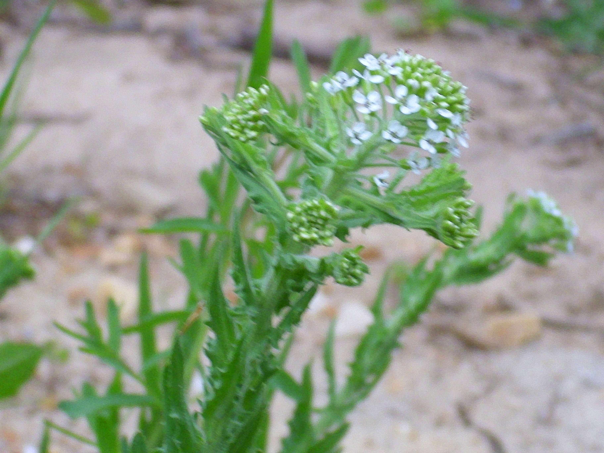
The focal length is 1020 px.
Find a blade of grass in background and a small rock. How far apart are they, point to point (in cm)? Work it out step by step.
Blade of grass in background: at (301, 66), depth ≈ 21.1 cm
Small rock: at (501, 330), depth ≈ 31.8 cm
Offset across the image ≈ 9.1 cm
Depth offset = 31.8 - 21.1 = 10.7 cm
Distance = √(offset across the image² + depth offset²) = √(9.1² + 10.7²) = 14.0 cm
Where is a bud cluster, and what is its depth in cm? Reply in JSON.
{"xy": [246, 114], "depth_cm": 15.6}
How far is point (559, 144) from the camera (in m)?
0.44
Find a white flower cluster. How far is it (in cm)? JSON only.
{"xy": [409, 103], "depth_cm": 15.2}
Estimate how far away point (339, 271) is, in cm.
15.2
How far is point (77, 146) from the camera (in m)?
0.40
